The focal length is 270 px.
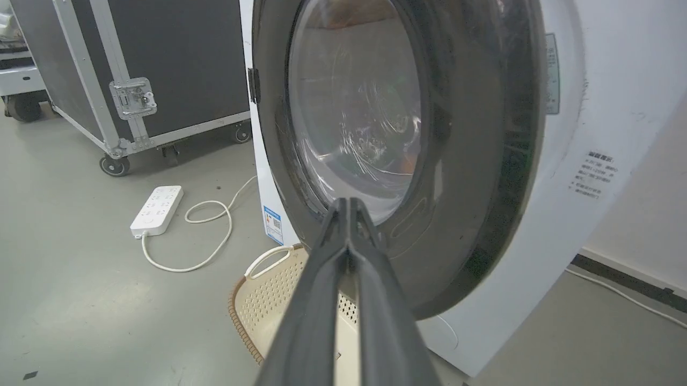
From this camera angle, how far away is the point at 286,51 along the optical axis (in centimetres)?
43.0

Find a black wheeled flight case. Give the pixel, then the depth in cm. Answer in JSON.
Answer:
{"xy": [161, 64], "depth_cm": 91.5}

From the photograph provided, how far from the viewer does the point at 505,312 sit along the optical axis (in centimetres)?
38.9

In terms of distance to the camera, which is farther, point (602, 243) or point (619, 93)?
point (602, 243)

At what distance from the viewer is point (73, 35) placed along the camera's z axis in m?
0.697

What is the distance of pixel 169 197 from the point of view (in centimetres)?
92.7

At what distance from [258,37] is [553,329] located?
2.964 feet

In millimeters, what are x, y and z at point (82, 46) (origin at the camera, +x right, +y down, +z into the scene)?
(-762, -423, 723)

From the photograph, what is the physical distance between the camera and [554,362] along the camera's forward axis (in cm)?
55.2

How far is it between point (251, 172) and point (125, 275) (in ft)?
1.952

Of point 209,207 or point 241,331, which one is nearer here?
point 241,331

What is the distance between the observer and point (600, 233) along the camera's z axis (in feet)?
2.344

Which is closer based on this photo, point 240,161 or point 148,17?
point 148,17

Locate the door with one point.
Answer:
(472,161)

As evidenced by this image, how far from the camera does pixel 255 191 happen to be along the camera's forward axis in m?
1.030

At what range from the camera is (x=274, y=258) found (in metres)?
0.738

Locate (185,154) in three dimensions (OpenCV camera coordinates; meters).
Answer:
(-0.760, -0.177, 1.260)

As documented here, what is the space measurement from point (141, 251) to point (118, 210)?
26.8 centimetres

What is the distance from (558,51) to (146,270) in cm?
93.3
